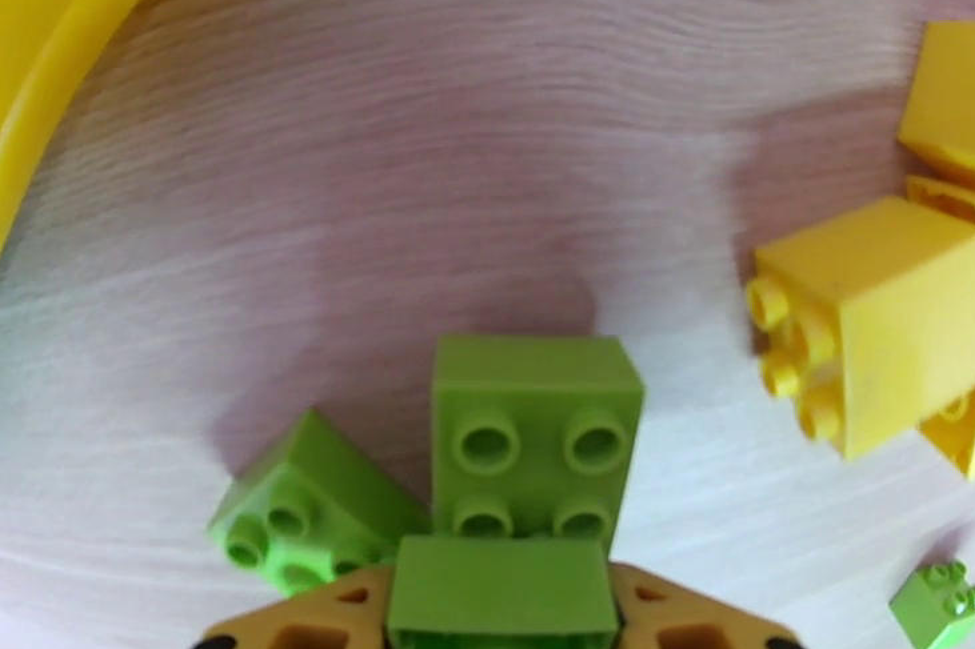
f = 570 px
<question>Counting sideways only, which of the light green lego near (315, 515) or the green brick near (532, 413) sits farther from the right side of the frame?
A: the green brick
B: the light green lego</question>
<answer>B: the light green lego</answer>
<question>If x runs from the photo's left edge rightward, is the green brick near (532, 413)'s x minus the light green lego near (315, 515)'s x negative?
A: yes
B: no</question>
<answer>B: no</answer>
